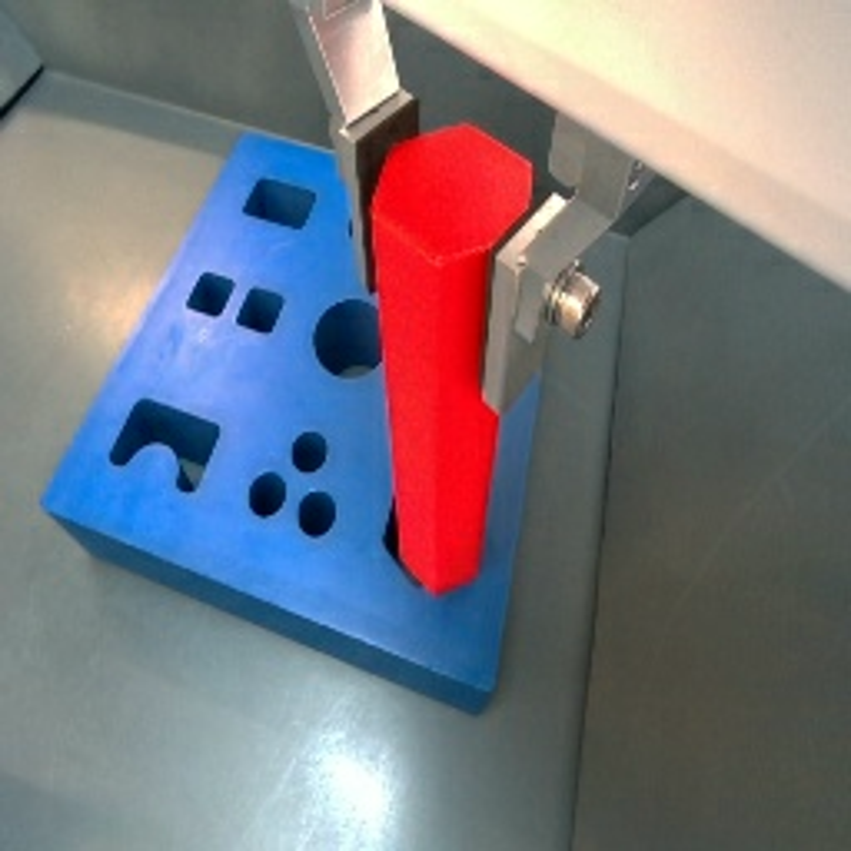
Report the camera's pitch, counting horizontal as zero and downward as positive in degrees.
58 deg
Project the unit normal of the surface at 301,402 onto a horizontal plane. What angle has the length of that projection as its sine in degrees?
1 deg
